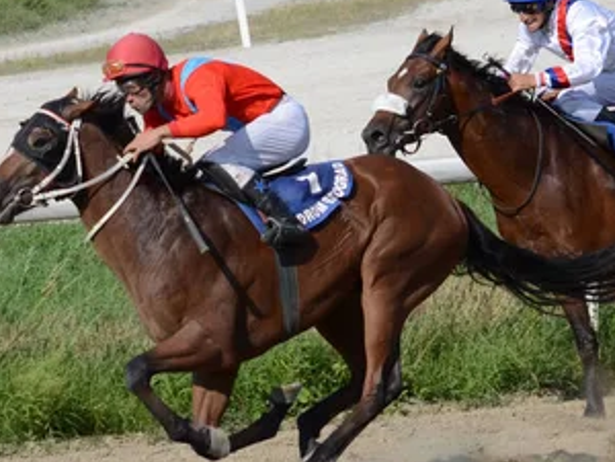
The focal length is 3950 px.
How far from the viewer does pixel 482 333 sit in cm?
1819

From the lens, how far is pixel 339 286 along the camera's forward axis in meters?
14.8

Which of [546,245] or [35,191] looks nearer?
[35,191]

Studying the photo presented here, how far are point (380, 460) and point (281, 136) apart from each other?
1781 millimetres

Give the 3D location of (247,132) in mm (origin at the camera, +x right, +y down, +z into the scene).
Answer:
(-224, -365, 14682)

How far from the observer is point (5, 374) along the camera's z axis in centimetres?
1662

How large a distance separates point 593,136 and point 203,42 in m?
24.0

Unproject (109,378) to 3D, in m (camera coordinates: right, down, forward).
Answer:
(-0.84, 0.63, 16.89)

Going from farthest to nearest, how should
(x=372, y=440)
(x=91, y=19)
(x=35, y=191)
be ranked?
(x=91, y=19) → (x=372, y=440) → (x=35, y=191)

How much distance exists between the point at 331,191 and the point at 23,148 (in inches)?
55.3

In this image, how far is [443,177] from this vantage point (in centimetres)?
1835

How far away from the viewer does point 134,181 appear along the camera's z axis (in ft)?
46.0

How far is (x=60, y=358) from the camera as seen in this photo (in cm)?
1672

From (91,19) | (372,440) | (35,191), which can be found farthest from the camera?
(91,19)

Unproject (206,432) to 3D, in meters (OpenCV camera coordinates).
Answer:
(-0.36, 0.71, 13.97)

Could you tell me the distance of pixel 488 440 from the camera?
53.4ft

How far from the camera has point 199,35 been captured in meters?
42.1

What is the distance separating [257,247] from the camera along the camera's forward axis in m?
14.4

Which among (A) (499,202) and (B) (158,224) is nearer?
(B) (158,224)

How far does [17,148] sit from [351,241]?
1471 millimetres

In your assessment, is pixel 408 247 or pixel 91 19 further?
pixel 91 19

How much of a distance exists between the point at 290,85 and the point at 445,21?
6521 mm

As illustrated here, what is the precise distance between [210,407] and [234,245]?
1.96 ft
